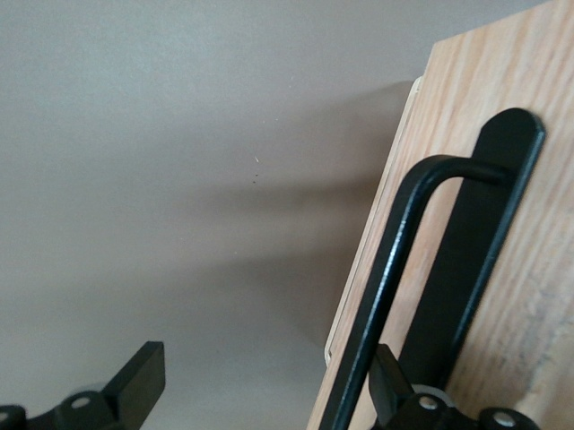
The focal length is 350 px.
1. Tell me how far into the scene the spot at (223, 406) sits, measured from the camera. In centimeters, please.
Approximately 44.6 cm.
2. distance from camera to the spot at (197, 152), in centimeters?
Somewhere near 35.1 cm.
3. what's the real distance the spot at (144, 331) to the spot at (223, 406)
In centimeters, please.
~14.7 cm
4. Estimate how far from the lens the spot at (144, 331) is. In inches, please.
Close to 15.7 in.
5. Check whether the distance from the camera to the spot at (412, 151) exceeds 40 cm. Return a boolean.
False
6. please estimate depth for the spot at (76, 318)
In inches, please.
Maybe 15.0 in.
